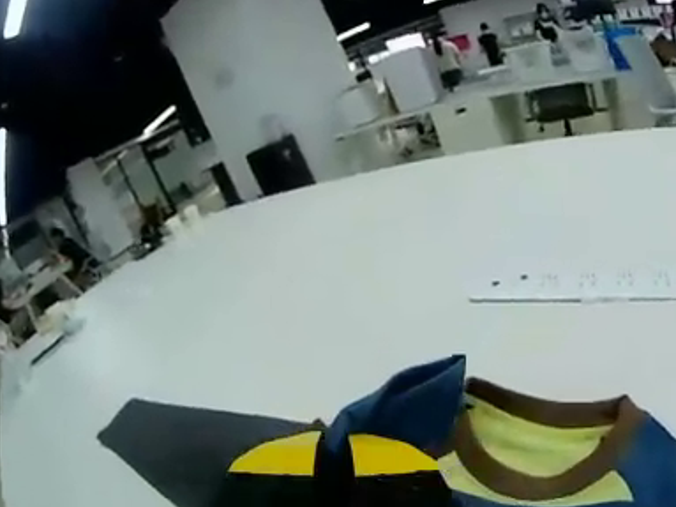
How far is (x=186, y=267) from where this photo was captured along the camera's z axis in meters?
0.97

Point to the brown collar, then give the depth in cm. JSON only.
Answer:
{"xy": [553, 449], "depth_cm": 18.7}

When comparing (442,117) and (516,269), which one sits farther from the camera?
(442,117)

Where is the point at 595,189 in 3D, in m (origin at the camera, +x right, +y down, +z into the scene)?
(0.392, -0.102, 0.466)

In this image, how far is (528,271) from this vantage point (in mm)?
378

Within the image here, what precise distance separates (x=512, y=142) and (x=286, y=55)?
187.4 centimetres

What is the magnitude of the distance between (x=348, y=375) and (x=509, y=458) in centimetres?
18.4

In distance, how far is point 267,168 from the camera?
2.72 meters

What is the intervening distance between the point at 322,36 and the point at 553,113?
6.964 feet

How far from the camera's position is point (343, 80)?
10.334 feet

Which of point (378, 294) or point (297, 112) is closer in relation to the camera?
point (378, 294)

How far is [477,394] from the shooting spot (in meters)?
0.24

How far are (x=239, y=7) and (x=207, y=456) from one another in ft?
10.08

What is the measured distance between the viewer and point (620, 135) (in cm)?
61.2

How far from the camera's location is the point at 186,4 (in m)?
2.61

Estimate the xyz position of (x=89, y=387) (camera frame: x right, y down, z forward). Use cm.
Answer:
(-45.5, 24.0, 54.0)

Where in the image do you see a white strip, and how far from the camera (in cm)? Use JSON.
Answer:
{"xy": [600, 281], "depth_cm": 30.7}

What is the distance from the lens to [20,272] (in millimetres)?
3928

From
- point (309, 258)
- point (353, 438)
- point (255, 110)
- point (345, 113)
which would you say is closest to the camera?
point (353, 438)
